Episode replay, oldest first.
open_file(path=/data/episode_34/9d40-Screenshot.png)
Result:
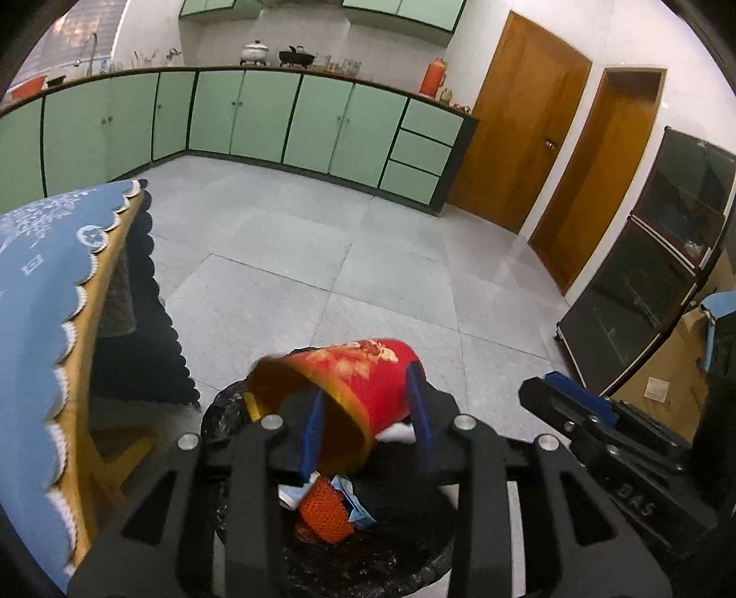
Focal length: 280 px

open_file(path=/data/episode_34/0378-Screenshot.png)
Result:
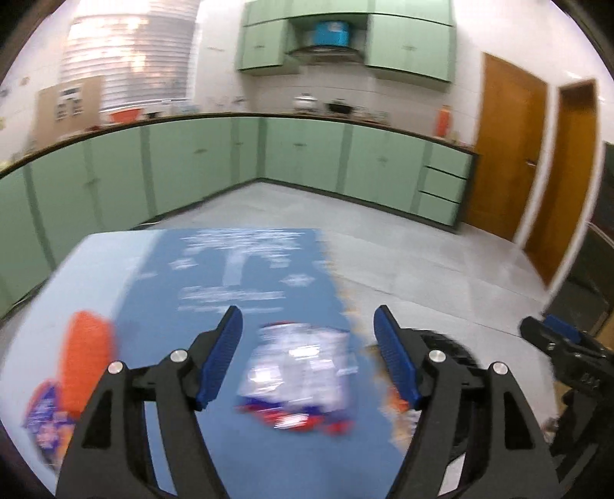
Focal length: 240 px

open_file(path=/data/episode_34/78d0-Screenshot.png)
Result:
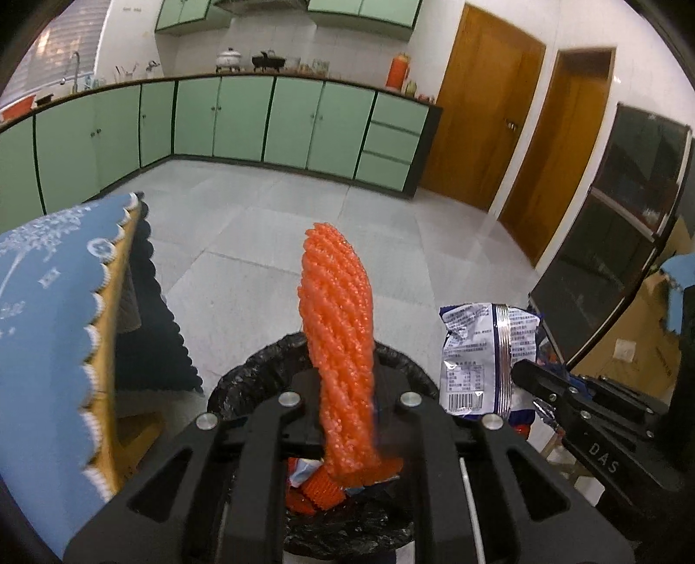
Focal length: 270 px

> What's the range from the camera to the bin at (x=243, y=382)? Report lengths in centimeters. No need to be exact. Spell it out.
thirty-two centimetres
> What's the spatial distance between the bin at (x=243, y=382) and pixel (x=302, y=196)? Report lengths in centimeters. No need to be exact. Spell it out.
one hundred forty-five centimetres
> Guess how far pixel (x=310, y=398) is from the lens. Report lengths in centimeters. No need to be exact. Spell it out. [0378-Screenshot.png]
eighteen centimetres
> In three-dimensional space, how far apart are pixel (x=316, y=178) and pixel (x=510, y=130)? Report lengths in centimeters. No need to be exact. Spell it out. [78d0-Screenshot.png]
one hundred ninety-one centimetres
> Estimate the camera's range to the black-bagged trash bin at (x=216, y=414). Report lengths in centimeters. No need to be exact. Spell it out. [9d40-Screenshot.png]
twenty-seven centimetres
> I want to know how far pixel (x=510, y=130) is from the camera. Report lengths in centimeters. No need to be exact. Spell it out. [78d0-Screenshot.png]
one hundred ninety-one centimetres
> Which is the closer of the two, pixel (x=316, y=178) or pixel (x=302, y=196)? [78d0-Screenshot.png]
pixel (x=302, y=196)
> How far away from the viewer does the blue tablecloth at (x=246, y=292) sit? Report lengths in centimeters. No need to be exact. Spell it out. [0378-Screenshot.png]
thirty-one centimetres
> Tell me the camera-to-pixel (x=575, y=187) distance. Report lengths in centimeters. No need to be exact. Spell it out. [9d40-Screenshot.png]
one hundred eighty-eight centimetres
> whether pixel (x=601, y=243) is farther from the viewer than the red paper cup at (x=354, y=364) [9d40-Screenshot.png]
yes
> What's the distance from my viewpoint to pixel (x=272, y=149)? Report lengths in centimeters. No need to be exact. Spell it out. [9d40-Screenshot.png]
one hundred seventy-five centimetres
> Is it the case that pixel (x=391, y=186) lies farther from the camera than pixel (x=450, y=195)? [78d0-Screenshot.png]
no
